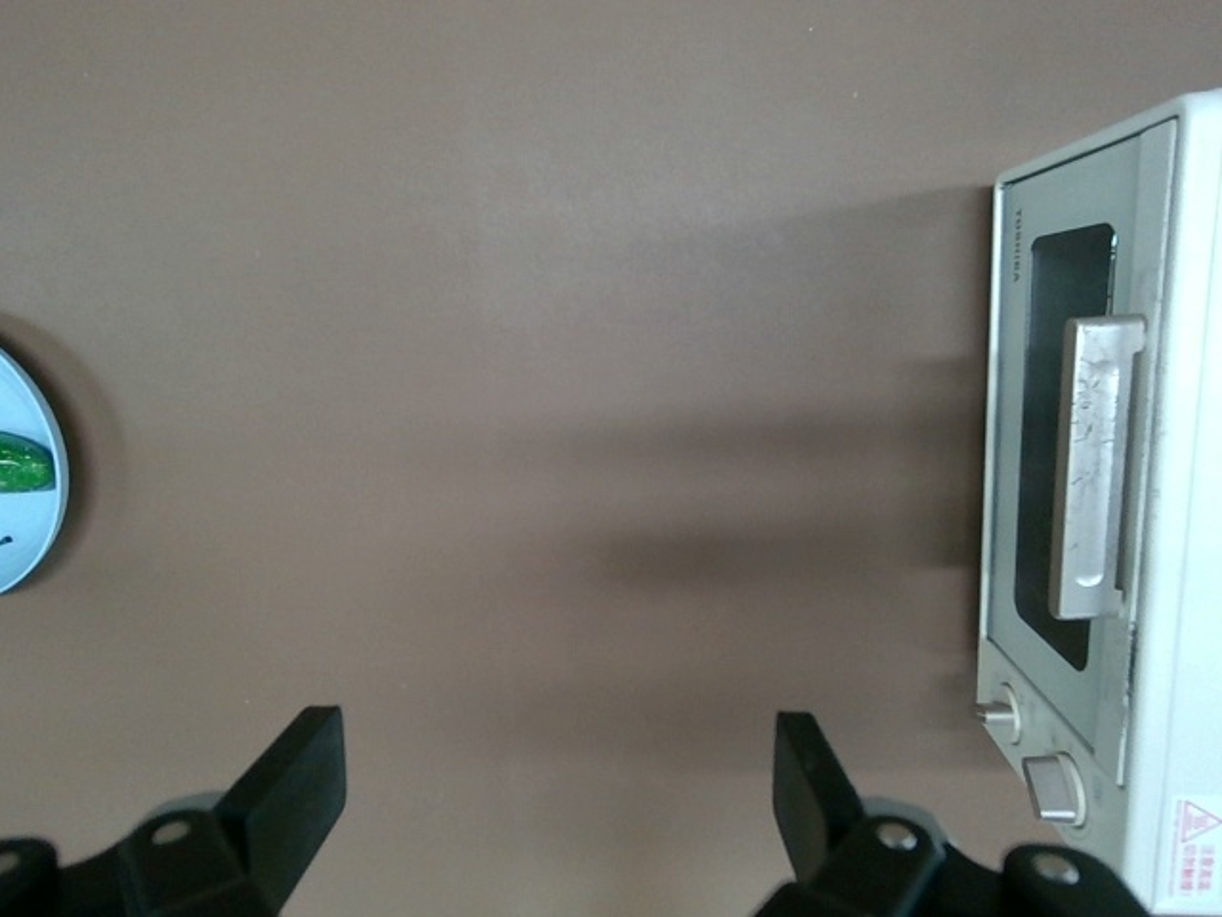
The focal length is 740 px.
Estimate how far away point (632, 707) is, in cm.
56.3
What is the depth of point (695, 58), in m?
0.47
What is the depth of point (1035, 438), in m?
0.42
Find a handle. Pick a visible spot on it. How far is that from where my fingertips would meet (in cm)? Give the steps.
Where the fingertips would meet: pixel (573, 712), depth: about 15.5 cm
Handle: pixel (1100, 344), depth: about 30.5 cm
Ahead = object depth - fingertip depth = 30.5 - 15.5 = 15.0 cm
Right of the fingertips: about 21.1 cm
Down from the fingertips: about -10.1 cm
Straight-line distance = sqrt(ahead^2 + right^2 + down^2) = sqrt(15.0^2 + 21.1^2 + (-10.1)^2) = 27.8 cm
